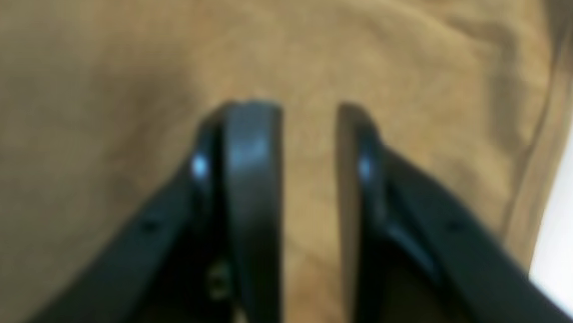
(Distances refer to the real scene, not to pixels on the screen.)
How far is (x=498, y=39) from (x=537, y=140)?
0.034m

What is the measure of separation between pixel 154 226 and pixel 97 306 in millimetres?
20

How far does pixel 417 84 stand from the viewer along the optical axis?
0.559ft

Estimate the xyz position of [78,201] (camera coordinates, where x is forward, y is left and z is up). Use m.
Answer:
(0.164, 0.061, -0.012)

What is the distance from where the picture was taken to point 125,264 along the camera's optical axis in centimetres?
7.7

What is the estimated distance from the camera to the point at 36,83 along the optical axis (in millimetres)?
163

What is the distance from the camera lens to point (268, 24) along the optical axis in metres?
0.170

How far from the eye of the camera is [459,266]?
7.3 cm

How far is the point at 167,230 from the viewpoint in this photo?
0.085 m

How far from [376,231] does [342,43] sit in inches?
3.78

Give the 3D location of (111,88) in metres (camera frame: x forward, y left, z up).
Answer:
(0.166, 0.052, 0.022)

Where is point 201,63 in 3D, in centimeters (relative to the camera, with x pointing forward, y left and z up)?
(16.9, 2.6, 3.0)

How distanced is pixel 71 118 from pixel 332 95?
0.257 ft

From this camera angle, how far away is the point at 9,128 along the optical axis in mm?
162

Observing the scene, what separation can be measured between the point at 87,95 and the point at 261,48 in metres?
0.054

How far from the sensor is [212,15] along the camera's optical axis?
6.68 inches

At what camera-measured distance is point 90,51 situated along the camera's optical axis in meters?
0.165

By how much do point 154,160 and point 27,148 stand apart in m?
0.036
